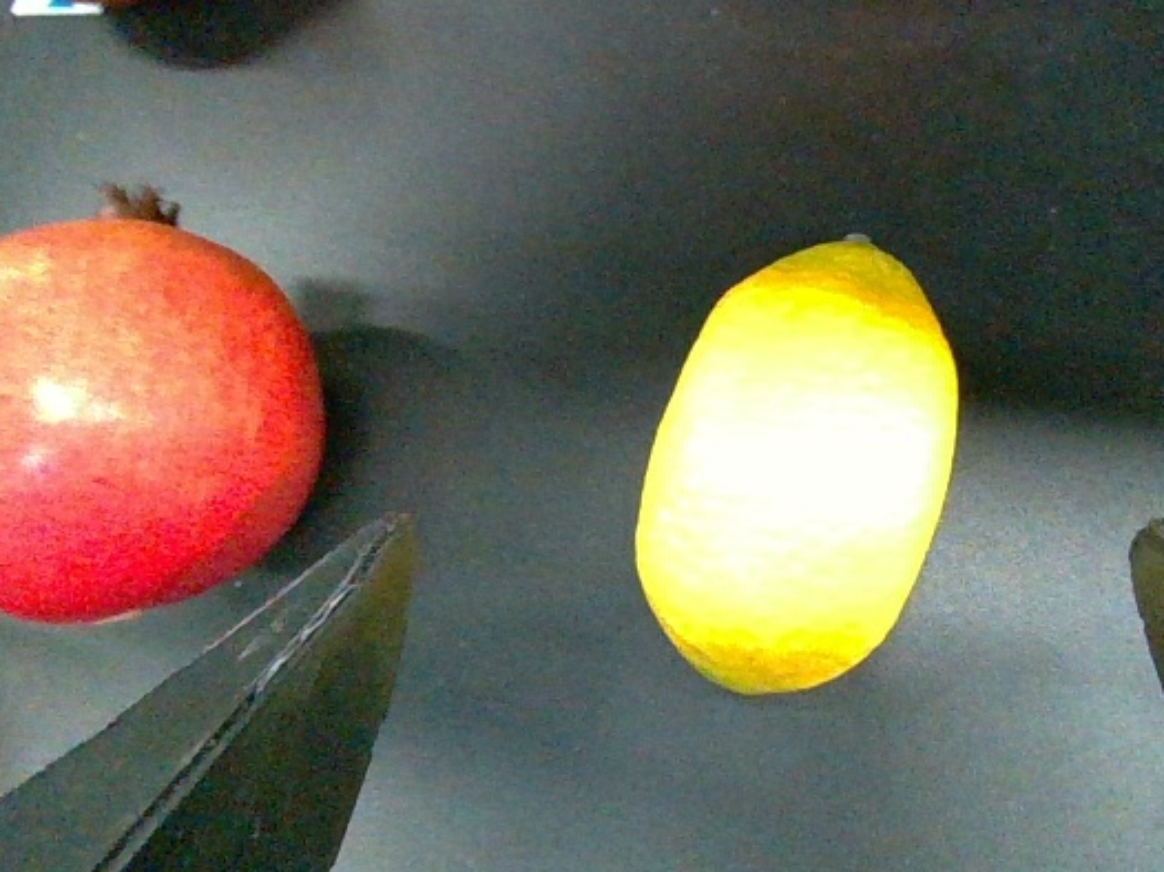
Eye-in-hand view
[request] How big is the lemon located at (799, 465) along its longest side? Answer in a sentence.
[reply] A ruler laid along the lemon located at (799, 465) would read about 0.082 meters.
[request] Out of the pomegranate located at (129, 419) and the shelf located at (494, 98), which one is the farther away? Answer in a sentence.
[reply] Of the pomegranate located at (129, 419) and the shelf located at (494, 98), the camera is farther from the shelf.
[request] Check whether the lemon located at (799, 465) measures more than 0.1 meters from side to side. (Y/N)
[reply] N
